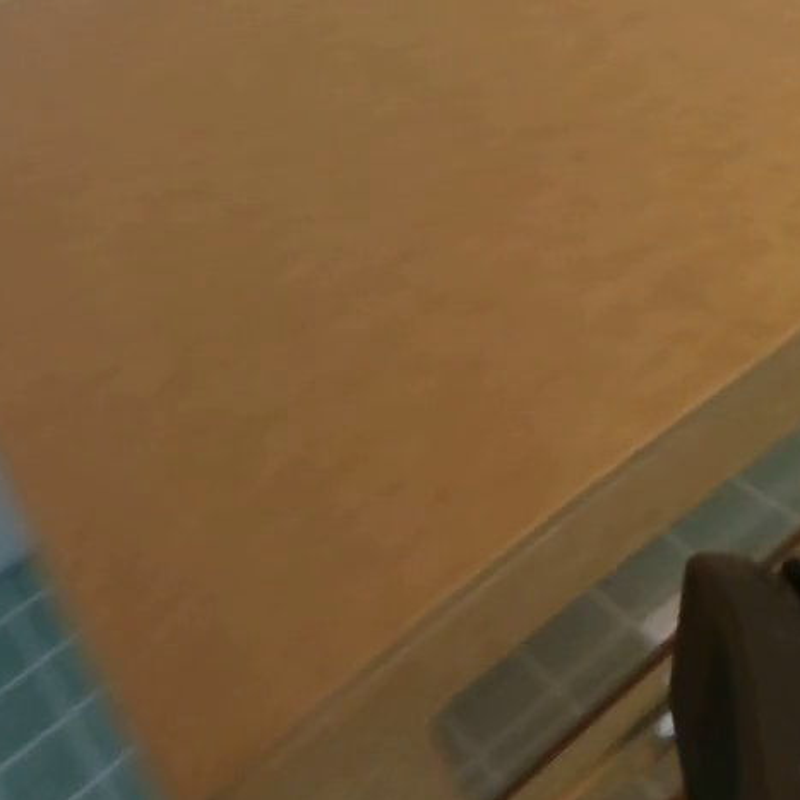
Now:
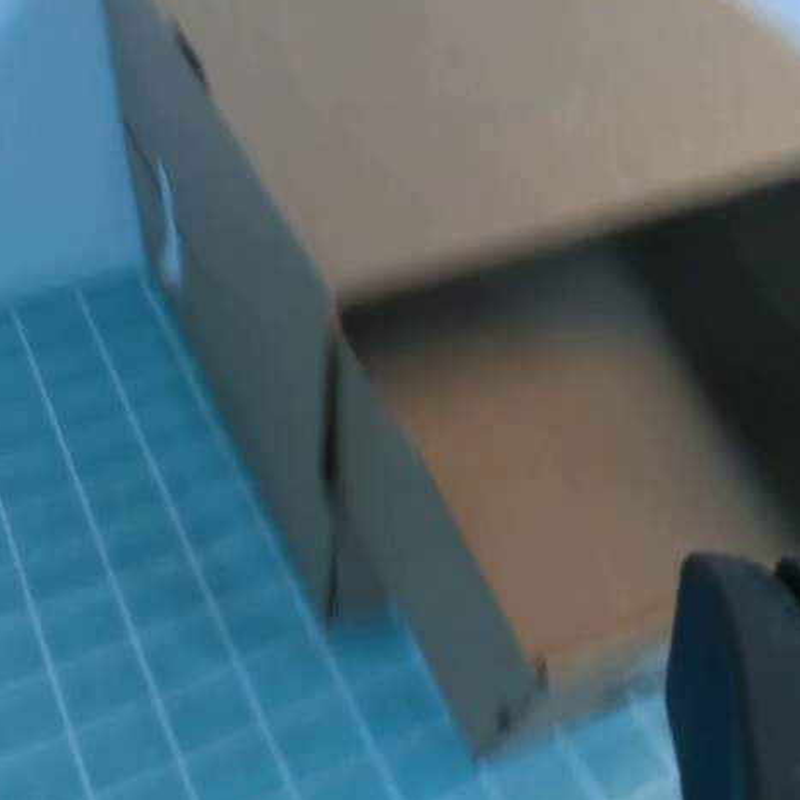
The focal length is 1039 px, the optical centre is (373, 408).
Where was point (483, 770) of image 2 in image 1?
out of view
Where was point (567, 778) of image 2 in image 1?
out of view
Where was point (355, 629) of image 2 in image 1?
out of view
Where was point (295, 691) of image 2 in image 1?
out of view
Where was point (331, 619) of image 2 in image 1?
out of view
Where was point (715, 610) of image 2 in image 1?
on the gripper
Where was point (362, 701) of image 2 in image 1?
out of view
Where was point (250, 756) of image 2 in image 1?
out of view
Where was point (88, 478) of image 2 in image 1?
out of view
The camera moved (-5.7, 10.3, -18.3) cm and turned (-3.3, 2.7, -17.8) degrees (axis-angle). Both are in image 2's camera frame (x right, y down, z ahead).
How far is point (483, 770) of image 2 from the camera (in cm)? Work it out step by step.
In image 1: out of view, so can't triangulate
Depth by eye ≈ 54.7 cm
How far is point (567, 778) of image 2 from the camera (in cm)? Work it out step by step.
In image 1: out of view, so can't triangulate
Depth by eye ≈ 54.4 cm
